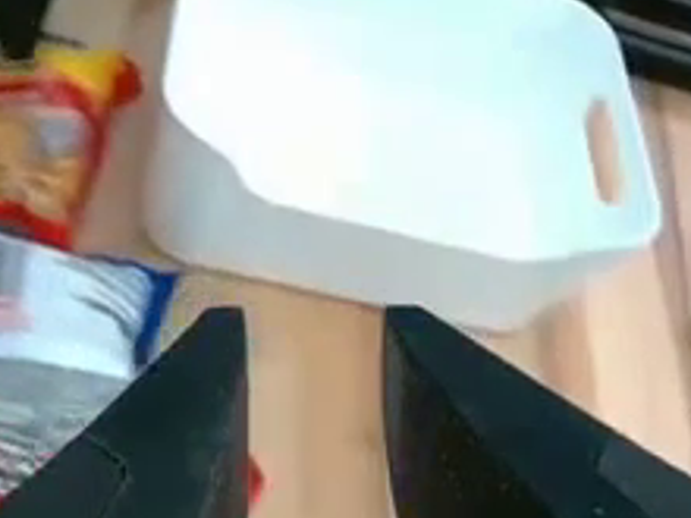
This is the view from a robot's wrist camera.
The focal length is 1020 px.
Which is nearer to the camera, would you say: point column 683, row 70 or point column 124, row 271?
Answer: point column 124, row 271
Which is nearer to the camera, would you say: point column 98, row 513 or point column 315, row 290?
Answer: point column 98, row 513
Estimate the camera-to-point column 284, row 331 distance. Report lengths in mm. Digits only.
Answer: 408
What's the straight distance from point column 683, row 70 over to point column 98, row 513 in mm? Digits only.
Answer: 581
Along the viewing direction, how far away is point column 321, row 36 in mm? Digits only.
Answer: 459
